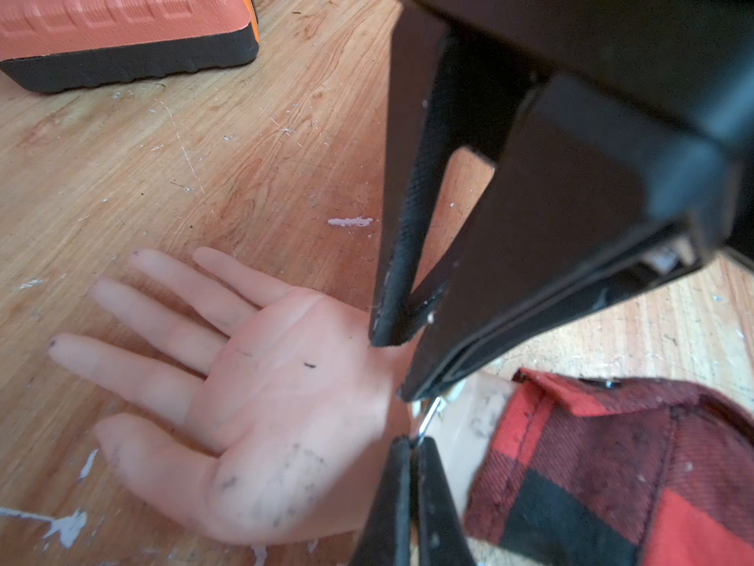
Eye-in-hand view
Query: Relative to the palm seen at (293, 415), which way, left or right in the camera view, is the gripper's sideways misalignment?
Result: right
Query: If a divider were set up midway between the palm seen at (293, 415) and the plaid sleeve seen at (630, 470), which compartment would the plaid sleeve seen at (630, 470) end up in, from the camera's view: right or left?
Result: right
